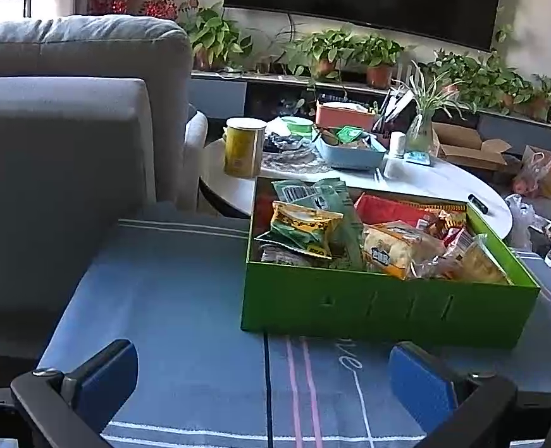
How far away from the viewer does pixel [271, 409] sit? ~12.6 inches
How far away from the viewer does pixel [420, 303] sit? ~15.3 inches
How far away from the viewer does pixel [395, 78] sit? ~100.0 inches
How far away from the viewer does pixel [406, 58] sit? ~98.4 inches
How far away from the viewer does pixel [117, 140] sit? ~18.8 inches
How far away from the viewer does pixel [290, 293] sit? ~15.1 inches
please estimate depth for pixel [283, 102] ~95.2 inches
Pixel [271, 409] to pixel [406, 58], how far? ~100.0 inches
